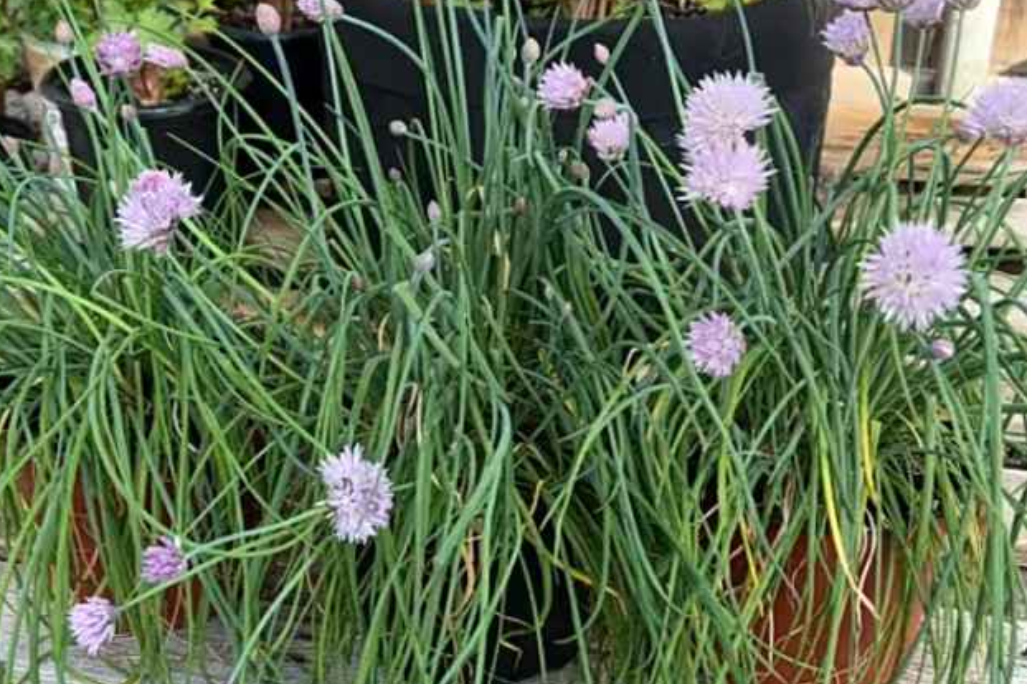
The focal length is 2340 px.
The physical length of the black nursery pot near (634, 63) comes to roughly 27.5 centimetres.
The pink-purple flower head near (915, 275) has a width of 3.5 centimetres.
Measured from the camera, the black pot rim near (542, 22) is 133.8 centimetres away.
